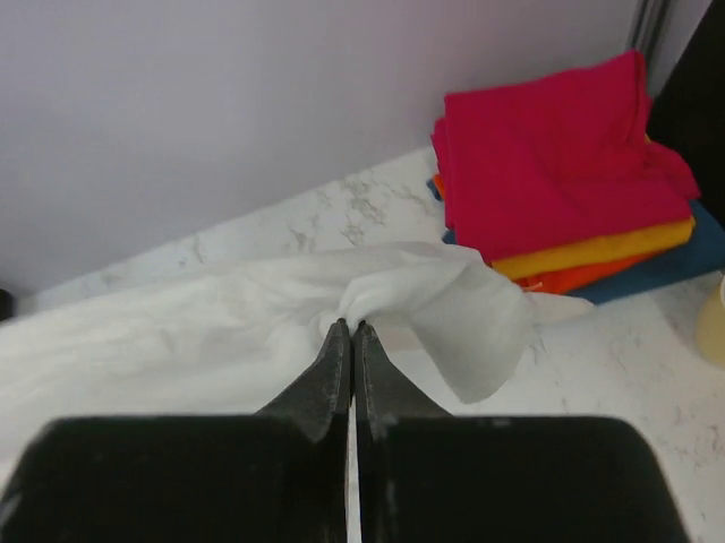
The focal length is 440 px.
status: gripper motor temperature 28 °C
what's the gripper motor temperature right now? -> the gripper motor is at 28 °c.
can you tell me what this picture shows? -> a dark gripper is pinching a piece of white fabric, with a stack of colourful folded cloths behind it.
narrower than 10 inches, the magenta shirt @ (555,148)? -> Yes
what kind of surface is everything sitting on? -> a white marble-look surface
